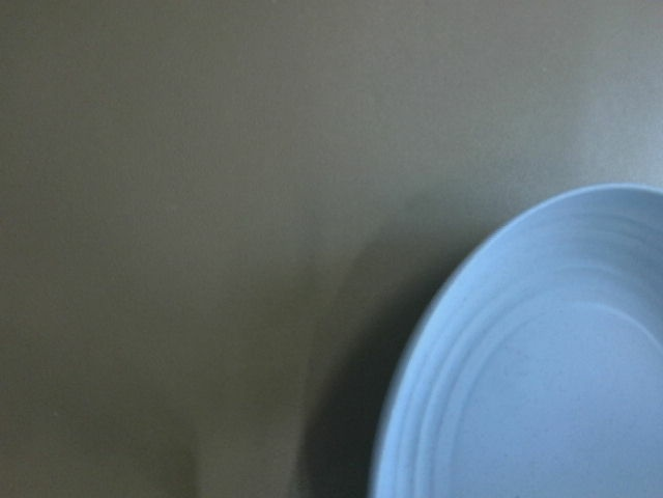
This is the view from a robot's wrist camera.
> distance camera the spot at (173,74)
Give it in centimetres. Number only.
16
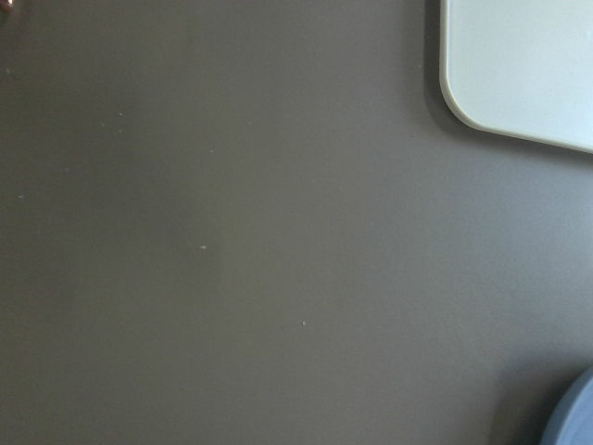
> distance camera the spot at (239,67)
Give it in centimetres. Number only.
27
